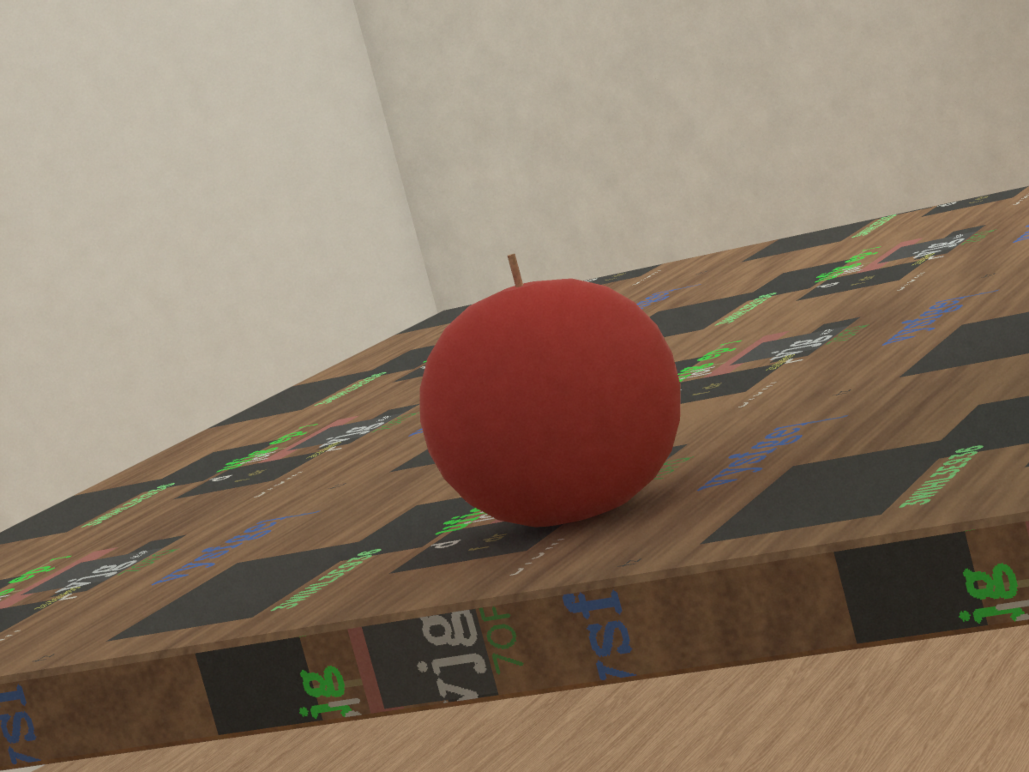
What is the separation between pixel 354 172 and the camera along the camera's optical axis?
472.7 centimetres

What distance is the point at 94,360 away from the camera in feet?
13.98

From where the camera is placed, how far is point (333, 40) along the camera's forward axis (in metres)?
4.72

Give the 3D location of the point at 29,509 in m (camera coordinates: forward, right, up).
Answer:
(4.139, -0.709, -0.181)

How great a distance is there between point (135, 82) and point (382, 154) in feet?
1.79

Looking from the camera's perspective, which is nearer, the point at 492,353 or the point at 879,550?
the point at 879,550

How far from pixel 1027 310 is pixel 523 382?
0.28 m

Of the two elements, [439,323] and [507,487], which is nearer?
[507,487]

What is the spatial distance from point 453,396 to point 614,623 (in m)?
0.10

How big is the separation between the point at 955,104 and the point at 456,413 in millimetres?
3341

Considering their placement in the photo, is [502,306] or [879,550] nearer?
[879,550]

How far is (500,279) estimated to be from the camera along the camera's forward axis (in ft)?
15.53

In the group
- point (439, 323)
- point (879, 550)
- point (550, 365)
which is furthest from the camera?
point (439, 323)

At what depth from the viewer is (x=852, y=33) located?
4176mm

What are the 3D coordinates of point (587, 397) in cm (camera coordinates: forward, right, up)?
(84.0, 2.2, -0.3)

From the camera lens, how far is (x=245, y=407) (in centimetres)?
448.4

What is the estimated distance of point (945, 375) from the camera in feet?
3.15

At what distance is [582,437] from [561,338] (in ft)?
0.10

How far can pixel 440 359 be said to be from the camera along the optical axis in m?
0.86

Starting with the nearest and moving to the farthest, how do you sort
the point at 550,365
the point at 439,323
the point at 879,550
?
the point at 879,550
the point at 550,365
the point at 439,323

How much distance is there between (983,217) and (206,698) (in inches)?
24.51

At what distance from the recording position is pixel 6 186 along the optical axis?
4171 millimetres

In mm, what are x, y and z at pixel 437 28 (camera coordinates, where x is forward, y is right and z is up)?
(4670, -127, 589)
